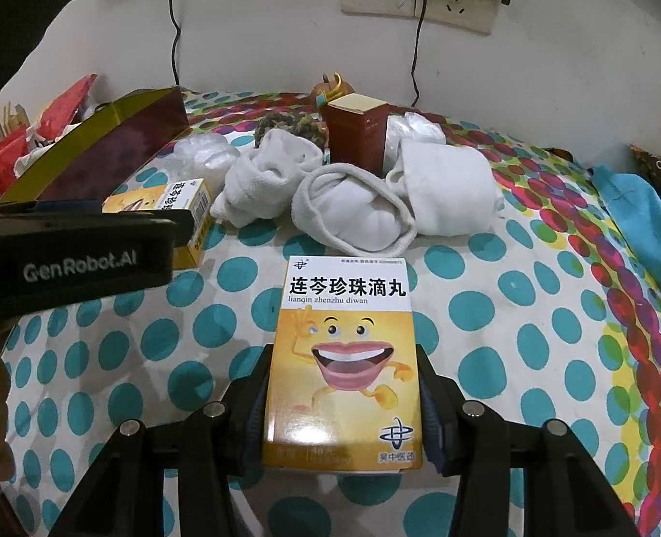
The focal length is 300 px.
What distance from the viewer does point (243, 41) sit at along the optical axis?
31.5cm

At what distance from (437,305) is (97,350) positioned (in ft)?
0.628

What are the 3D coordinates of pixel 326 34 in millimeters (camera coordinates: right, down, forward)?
(-8, -284, 280)

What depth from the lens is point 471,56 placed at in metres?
0.237

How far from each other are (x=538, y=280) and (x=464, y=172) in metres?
0.080

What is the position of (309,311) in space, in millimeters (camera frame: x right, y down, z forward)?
(-8, 16, 109)

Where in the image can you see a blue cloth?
(658,248)

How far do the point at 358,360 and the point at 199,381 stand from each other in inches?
3.03

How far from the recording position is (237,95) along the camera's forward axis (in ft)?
1.195

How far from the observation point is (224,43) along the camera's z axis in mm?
324

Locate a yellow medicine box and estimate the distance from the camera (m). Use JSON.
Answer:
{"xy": [344, 359], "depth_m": 0.096}

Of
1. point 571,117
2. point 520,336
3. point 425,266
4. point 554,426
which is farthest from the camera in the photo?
point 571,117

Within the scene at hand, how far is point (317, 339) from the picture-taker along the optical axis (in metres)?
0.102

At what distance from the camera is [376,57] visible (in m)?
0.284

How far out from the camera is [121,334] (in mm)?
135

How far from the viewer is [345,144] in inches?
7.06

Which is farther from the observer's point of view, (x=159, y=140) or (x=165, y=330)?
(x=159, y=140)

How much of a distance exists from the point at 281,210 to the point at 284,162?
27mm

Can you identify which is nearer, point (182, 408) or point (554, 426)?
point (554, 426)
